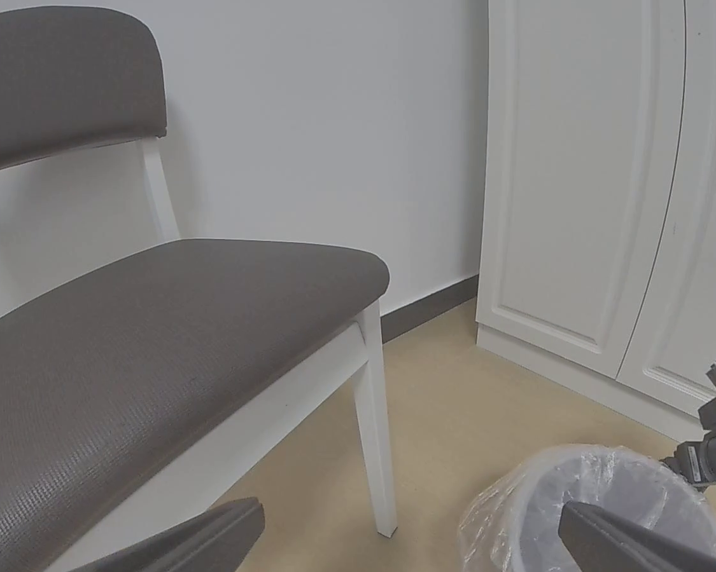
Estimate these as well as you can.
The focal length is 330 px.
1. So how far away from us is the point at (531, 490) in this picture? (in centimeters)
approximately 24.1 centimeters
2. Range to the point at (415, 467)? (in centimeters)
approximately 54.7 centimeters
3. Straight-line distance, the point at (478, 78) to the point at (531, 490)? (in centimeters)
approximately 112.3 centimeters
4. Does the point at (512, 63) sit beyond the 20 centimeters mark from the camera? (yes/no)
yes
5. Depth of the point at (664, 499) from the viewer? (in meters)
approximately 0.205 meters
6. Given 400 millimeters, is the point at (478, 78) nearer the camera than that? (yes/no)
no
